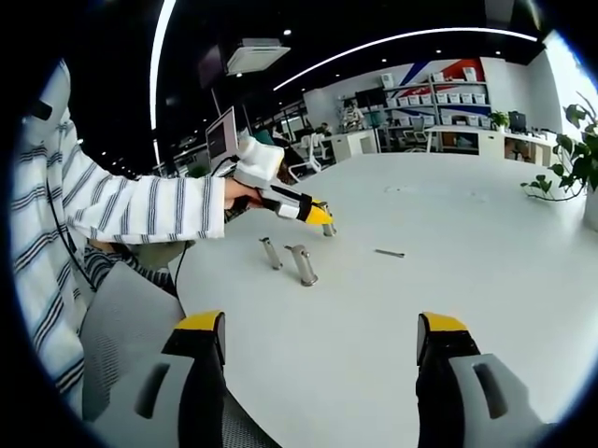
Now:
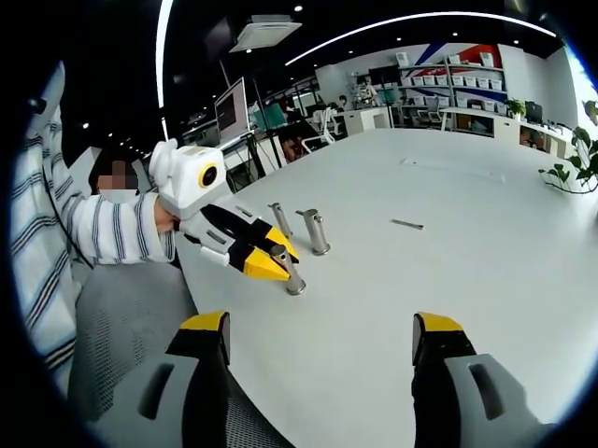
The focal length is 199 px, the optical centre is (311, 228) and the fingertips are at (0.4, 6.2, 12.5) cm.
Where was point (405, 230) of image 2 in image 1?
[388, 259]
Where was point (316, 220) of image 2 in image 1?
[303, 255]
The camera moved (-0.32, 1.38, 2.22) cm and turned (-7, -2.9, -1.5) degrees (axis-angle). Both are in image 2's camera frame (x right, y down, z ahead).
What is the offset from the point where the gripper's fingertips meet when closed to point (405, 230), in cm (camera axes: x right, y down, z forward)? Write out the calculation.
Match in image 1: (388, 259)
Lens distortion: small
Corrected for the turn = (388, 259) rotated by (7, 2.9, 1.5) degrees = (398, 237)
Disparity in x = 398 − 405 = -7 px, too small to triangulate
Estimated depth ≈ 27.1 cm
Right of the camera ≈ 13.8 cm
Down from the camera ≈ 0.2 cm
Offset = (right, down, depth) − fingertips = (13.8, 0.2, 27.1) − (0.4, 6.2, 12.5) = (13.4, -6.0, 14.6) cm
Would the fingertips close on that exact spot? no
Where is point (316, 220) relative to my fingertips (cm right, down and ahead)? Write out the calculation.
Match in image 1: (303, 255)
Lens distortion: too large to triangulate
Estimated depth ≈ 24.8 cm
Right of the camera = (x − centre x) × depth ÷ focal length = (316 − 311) × 24.8 ÷ 199 = 0.6 cm
Down from the camera = (y − centre y) × depth ÷ focal length = (220 − 228) × 24.8 ÷ 199 = -1.0 cm
Offset = (right, down, depth) − fingertips = (0.6, -1.0, 24.8) − (0.4, 6.2, 12.5) = (0.2, -7.2, 12.3) cm
Would the fingertips close on that exact spot? no
